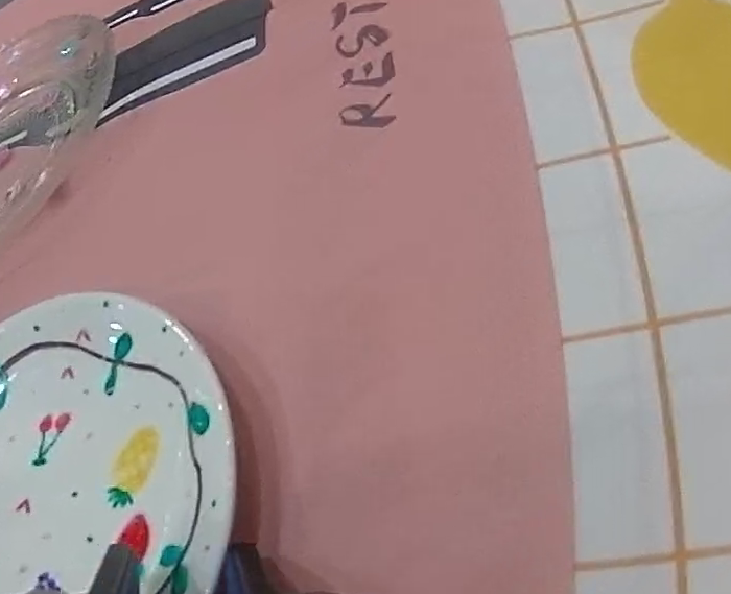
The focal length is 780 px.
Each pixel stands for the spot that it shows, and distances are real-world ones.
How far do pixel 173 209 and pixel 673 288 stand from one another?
5.95 inches

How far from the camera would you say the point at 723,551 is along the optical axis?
127mm

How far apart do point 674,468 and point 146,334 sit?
0.133 meters

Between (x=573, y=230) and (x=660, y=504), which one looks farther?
(x=573, y=230)

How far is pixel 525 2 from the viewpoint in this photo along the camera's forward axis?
221 mm

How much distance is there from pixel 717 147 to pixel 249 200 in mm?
131

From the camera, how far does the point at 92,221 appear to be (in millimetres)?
255

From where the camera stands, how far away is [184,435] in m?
0.178

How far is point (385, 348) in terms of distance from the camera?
0.181 meters

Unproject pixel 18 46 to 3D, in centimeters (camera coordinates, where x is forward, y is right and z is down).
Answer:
(34.0, -16.2, -12.6)

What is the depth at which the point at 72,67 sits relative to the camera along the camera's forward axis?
31.3 cm

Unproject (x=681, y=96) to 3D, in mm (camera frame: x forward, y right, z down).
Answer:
(181, 81, -51)

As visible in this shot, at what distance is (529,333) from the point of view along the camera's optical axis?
0.167 meters

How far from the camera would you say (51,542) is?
0.593 feet

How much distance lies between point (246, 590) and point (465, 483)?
0.062 metres

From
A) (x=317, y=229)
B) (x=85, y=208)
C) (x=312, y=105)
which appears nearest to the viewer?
(x=317, y=229)

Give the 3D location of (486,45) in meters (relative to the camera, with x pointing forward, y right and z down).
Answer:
(0.219, 0.037, -0.073)

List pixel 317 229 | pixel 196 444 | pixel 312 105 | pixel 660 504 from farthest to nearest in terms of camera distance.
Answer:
pixel 312 105 → pixel 317 229 → pixel 196 444 → pixel 660 504

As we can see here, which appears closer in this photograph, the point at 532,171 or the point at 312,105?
the point at 532,171

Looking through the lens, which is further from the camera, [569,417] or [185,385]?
[185,385]

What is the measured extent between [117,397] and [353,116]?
0.345ft

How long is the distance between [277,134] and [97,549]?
133mm

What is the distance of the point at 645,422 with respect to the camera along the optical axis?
146mm
